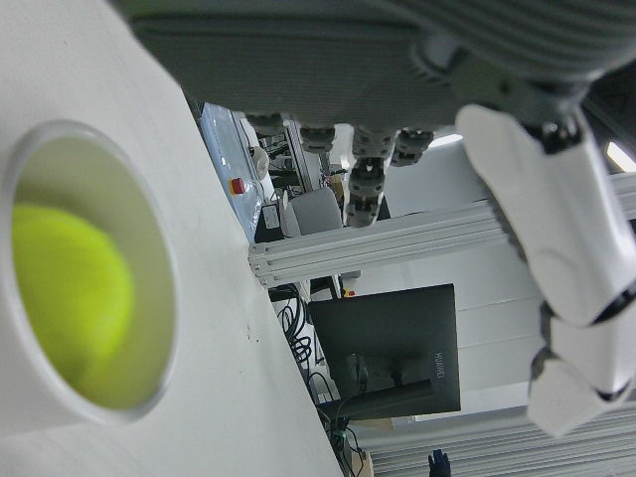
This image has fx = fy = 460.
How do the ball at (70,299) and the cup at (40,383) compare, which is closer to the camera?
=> The cup.
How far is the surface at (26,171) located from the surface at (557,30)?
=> 15.9 cm.
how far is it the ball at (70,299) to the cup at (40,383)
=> 6.9 cm.
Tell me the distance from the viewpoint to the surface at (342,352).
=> 110.8 cm.
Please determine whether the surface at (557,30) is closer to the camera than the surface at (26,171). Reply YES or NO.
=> YES.
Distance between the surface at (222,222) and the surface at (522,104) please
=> 51.1 cm.
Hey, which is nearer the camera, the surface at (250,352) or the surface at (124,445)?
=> The surface at (124,445).
